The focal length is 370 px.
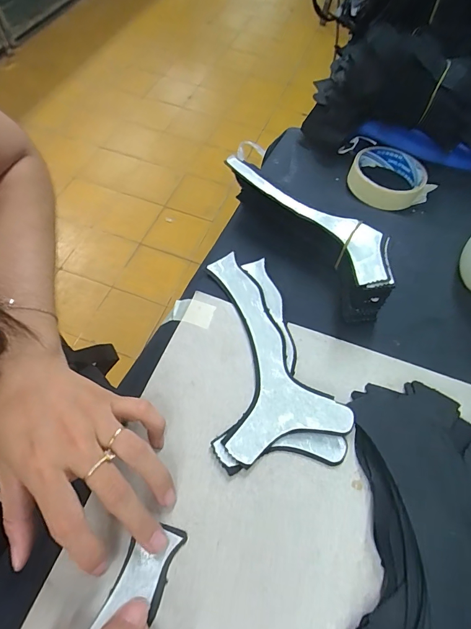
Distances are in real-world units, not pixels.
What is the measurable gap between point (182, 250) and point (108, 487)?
3.713 feet

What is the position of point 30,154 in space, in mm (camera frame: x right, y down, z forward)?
(-177, -138, 316)

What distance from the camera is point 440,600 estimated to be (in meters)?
0.212

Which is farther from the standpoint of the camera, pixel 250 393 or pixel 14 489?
pixel 250 393

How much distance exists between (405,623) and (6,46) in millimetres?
2500

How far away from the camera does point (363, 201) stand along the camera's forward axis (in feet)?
1.377

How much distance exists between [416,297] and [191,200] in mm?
1181

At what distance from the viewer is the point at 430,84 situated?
39.2cm

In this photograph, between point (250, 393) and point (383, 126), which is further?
point (383, 126)

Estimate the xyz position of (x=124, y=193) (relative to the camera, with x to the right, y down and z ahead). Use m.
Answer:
(-0.433, -0.469, 1.422)

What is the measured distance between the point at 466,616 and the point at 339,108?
0.469m

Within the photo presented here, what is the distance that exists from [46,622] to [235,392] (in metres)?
0.181

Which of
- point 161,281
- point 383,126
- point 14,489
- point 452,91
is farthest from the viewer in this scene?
point 161,281

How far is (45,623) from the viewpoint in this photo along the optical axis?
8.58 inches

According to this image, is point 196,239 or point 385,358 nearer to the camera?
point 385,358

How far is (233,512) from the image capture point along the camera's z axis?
0.828ft

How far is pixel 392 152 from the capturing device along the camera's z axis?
440 mm

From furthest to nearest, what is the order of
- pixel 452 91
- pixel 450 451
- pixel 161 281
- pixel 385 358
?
pixel 161 281
pixel 452 91
pixel 385 358
pixel 450 451

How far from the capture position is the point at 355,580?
0.235 meters

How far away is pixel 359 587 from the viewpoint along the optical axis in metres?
0.233

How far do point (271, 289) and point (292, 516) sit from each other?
183 mm

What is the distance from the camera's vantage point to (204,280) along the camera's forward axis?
0.341 m

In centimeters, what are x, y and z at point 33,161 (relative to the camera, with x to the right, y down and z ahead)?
(-17.7, -13.4, 31.9)
